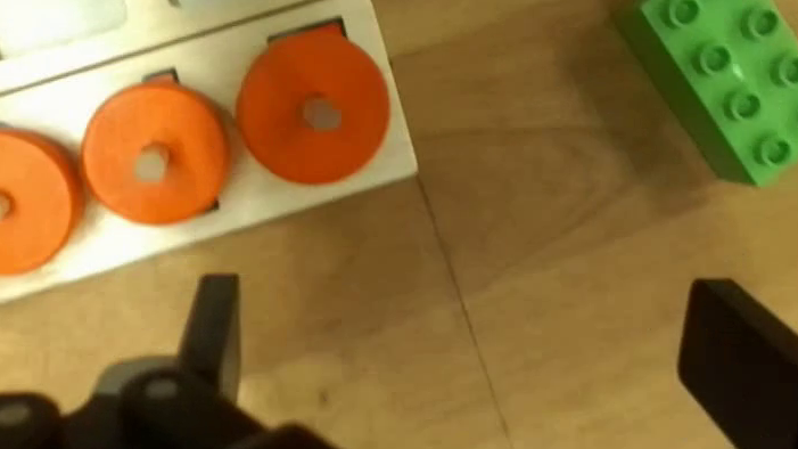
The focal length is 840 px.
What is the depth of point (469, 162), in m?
0.244
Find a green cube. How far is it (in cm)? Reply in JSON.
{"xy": [707, 33], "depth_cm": 22.3}
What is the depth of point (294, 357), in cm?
24.6
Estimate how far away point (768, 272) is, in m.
0.256
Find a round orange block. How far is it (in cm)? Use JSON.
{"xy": [3, 187], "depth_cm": 20.4}
